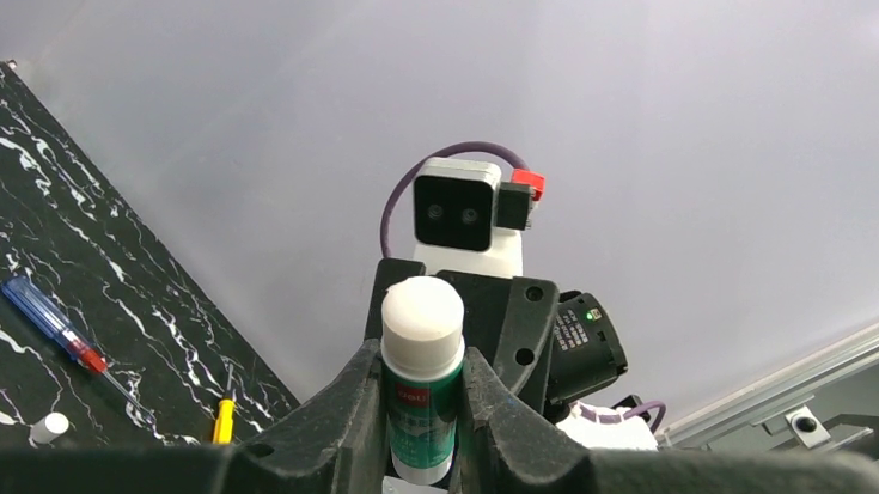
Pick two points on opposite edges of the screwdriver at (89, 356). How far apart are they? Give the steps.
True span ≈ 19.8 cm
Edges: (9, 279), (155, 420)
Span in pixels = sqrt((155 - 9)^2 + (420 - 279)^2) = 203 px
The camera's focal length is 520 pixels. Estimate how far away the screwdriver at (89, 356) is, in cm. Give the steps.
Distance from the camera = focal length * true span / span in pixels = 520 * 19.8 / 203 = 50.7 cm
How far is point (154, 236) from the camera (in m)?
0.74
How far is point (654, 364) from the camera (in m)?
0.80
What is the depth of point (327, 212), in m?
0.75
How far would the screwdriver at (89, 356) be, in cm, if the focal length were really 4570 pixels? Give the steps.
Distance from the camera = focal length * true span / span in pixels = 4570 * 19.8 / 203 = 445.7 cm
